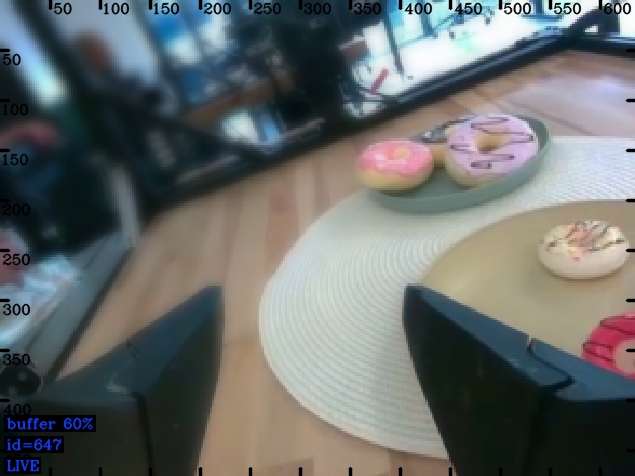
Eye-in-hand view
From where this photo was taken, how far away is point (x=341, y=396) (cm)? approx. 28.2 cm
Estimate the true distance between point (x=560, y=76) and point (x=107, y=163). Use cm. approx. 70.9 cm
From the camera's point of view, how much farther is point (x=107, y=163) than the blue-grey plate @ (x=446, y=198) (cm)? approx. 31.9 cm
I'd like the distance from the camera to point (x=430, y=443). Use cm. approx. 23.5 cm
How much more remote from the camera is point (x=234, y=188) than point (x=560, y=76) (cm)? approx. 12.3 cm
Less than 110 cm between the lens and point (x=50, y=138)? yep
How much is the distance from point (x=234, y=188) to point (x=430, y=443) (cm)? approx. 56.4 cm
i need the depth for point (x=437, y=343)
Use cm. approx. 9.4 cm
